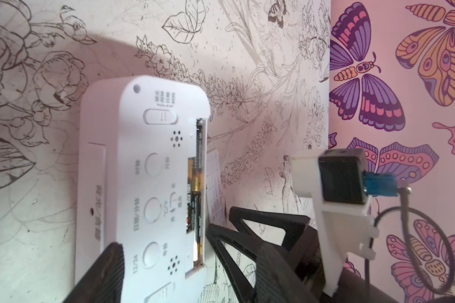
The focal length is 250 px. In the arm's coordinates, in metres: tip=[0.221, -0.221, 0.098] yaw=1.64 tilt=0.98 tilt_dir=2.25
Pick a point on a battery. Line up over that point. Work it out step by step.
Battery: pixel (194, 184)
Spot straight below the gripper: (131, 231)
Offset right in the picture: about 0.049 m
Offset up in the picture: about 0.013 m
Picture right, in the arm's axes = (cos(yaw), sin(yaw)) = (cos(1.64), sin(1.64)) = (-0.069, 0.998)
Picture up, in the arm's axes = (-sin(yaw), cos(yaw)) = (-0.998, -0.069)
Move = offset right * picture right + offset up * picture up = 0.049 * (-0.069, 0.998) + 0.013 * (-0.998, -0.069) = (-0.016, 0.048) m
Goal = tip + move = (0.221, -0.221) + (-0.016, 0.048) = (0.205, -0.173) m
Distance to move = sqrt((-0.016)^2 + 0.048^2) = 0.051 m
Lined up before moving (within 0.02 m)? 0.051 >= 0.02, so no
